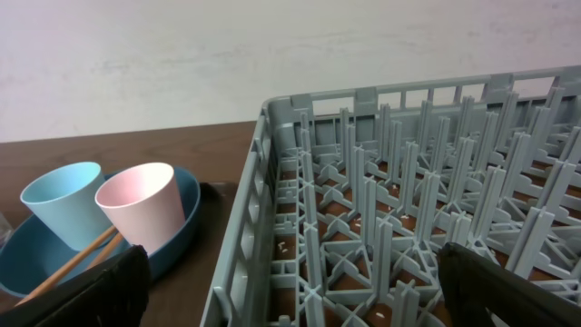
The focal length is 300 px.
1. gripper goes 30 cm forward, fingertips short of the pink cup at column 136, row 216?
No.
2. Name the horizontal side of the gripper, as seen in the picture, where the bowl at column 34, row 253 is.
Left.
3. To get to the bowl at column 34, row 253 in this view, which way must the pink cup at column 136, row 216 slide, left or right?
Left.
